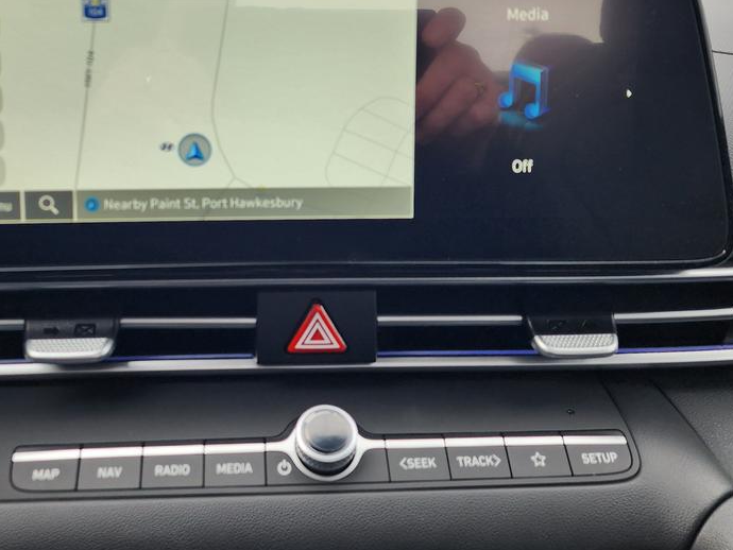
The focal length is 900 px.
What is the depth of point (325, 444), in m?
0.309
